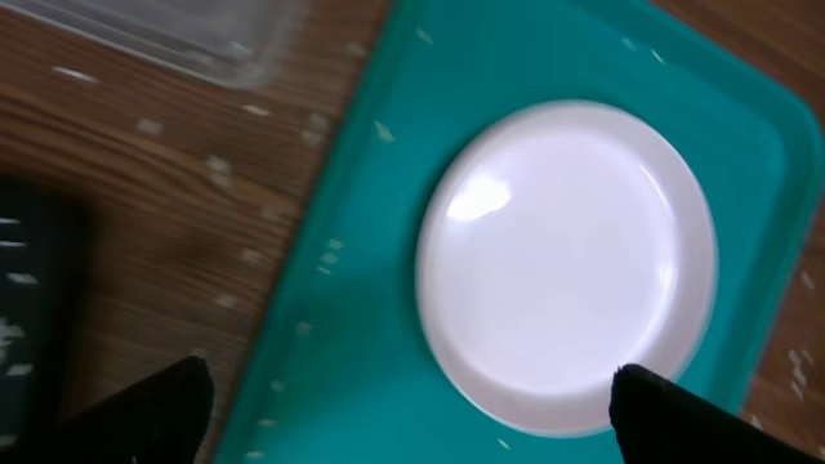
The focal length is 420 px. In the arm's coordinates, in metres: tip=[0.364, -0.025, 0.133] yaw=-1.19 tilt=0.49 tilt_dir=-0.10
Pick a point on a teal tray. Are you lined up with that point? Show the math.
Teal tray: at (477, 58)
Where the gripper would land: (352, 288)
Gap right in the image ≈ 0.069 m
Gap up in the image ≈ 0.130 m
Image right, in the arm's axes = (cos(yaw), sin(yaw)) = (cos(-1.19), sin(-1.19)) = (0.372, -0.928)
Image up, in the arm's axes = (-sin(yaw), cos(yaw)) = (0.928, 0.372)
Move = gap right * image right + gap up * image up = 0.069 * (0.372, -0.928) + 0.130 * (0.928, 0.372) = (0.146, -0.016) m
New position = tip + move = (0.364, -0.025) + (0.146, -0.016) = (0.510, -0.041) m
Length of the move = sqrt(0.146^2 + (-0.016)^2) = 0.147 m
Lined up (within 0.02 m)? 0.147 >= 0.02, so no
